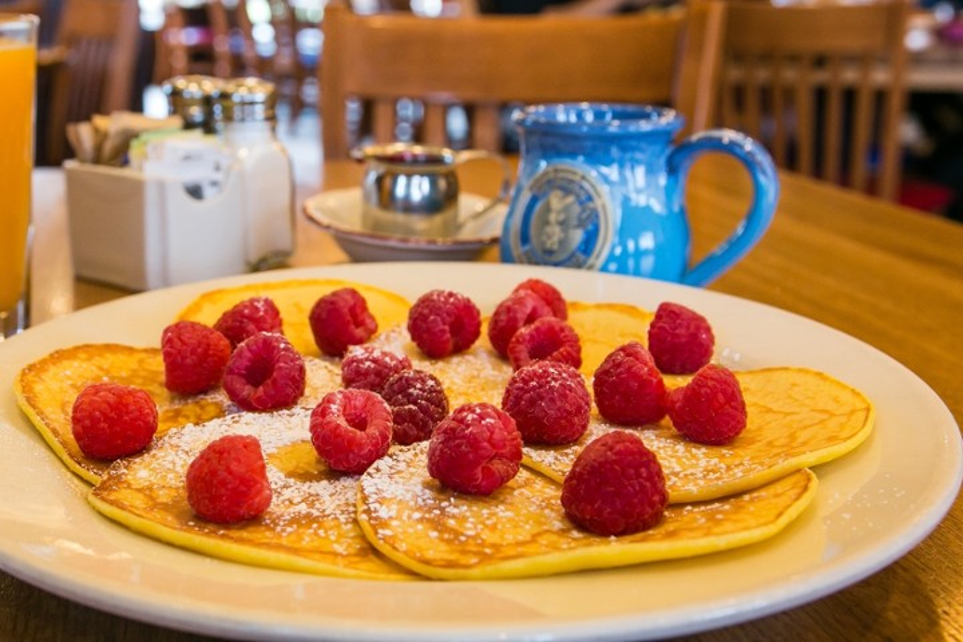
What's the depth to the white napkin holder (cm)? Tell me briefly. Looking through the camera, the white napkin holder is about 64.9 cm away.
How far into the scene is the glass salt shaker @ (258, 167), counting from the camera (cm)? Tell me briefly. The range from the camera to the glass salt shaker @ (258, 167) is 68.5 cm.
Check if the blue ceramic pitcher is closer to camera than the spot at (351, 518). No.
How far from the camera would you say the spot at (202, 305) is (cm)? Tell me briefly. The spot at (202, 305) lies at roughly 59.7 cm from the camera.
